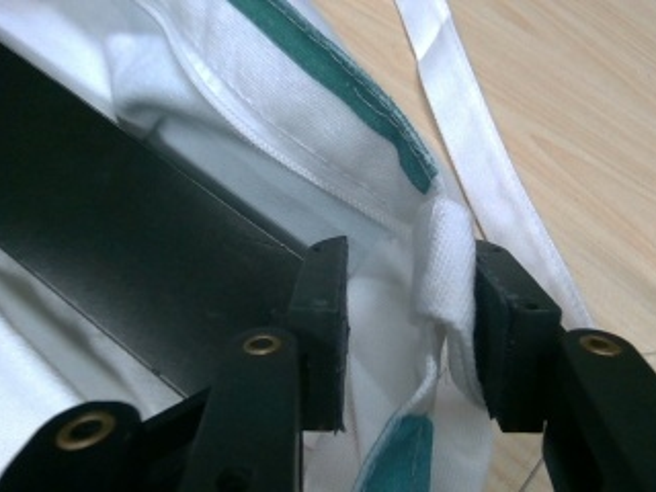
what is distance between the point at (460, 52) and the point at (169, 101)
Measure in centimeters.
15 cm
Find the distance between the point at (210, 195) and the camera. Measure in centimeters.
14 cm
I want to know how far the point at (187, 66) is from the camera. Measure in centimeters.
13 cm
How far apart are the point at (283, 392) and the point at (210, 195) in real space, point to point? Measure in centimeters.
9 cm
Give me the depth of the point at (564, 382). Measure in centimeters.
6 cm
